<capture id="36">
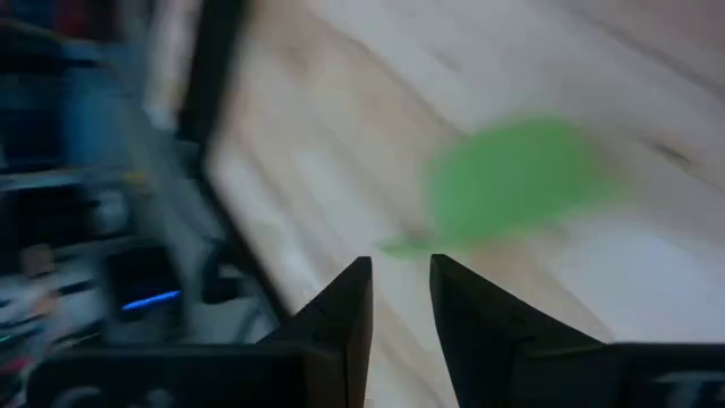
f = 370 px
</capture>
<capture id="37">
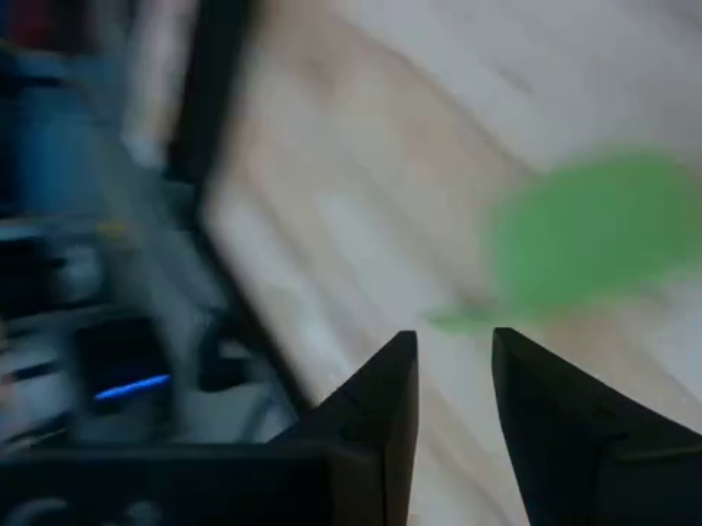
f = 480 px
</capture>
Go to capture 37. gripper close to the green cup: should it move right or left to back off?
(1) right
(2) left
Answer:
2
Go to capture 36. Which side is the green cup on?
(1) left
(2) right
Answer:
2
